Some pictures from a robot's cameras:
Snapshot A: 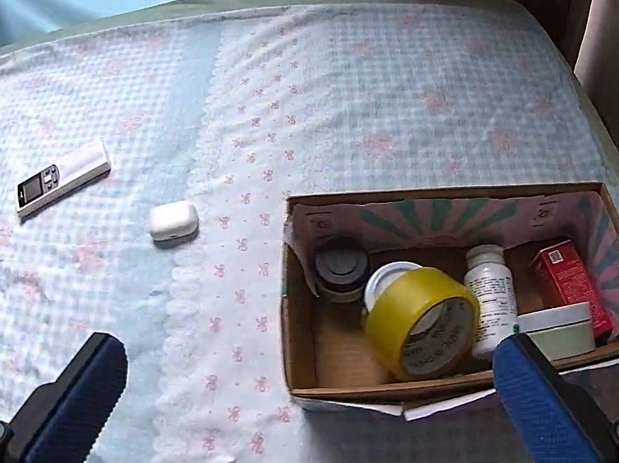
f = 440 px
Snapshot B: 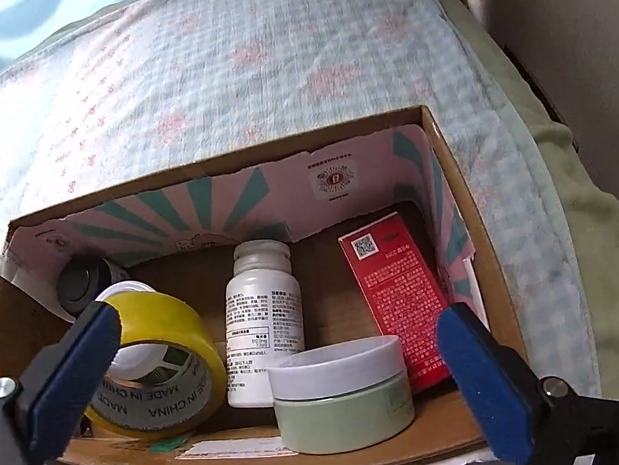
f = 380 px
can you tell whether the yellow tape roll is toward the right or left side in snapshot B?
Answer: left
